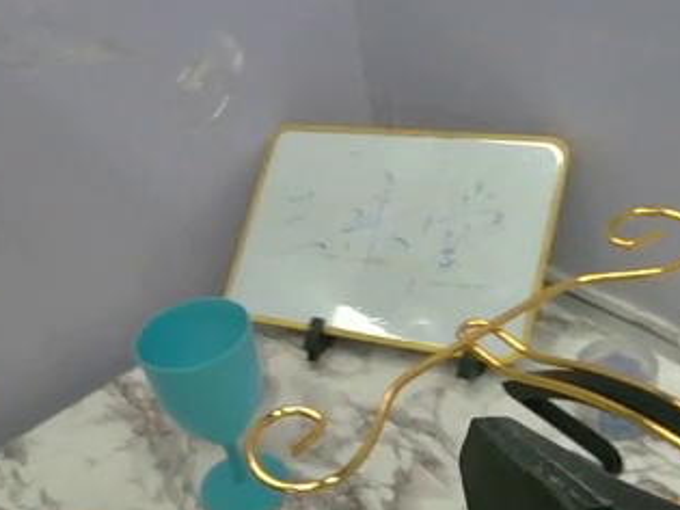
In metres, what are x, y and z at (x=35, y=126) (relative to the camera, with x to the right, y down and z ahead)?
(-0.268, -0.113, 0.736)

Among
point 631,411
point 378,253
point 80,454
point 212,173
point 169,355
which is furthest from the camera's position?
point 212,173

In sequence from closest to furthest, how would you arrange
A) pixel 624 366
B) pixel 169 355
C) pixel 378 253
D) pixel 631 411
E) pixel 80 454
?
1. pixel 631 411
2. pixel 169 355
3. pixel 624 366
4. pixel 80 454
5. pixel 378 253

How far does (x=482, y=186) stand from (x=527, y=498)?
0.69 m

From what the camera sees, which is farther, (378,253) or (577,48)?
(378,253)

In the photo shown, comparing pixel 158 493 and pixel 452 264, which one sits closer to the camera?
pixel 158 493

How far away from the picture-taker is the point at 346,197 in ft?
2.76

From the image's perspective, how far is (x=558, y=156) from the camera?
781mm

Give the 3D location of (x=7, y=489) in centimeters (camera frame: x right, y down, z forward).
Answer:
(-29.8, 20.9, 72.1)

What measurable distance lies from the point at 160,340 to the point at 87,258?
233 millimetres

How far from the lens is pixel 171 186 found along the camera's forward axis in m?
0.85

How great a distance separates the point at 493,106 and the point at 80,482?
1.686 ft

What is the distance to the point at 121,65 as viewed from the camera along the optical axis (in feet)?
2.53

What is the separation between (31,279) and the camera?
0.78 metres

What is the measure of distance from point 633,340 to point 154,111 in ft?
1.58

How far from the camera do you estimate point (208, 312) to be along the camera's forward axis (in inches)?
24.78

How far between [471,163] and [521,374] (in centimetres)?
46.8

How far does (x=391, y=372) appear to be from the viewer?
2.543 feet

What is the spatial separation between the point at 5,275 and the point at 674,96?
0.58 m

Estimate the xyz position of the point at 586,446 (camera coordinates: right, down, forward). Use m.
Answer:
(0.102, 0.080, 0.361)

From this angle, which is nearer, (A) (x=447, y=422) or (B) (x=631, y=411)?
(B) (x=631, y=411)

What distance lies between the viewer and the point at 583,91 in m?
0.74

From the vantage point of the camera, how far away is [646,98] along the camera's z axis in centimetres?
69.6
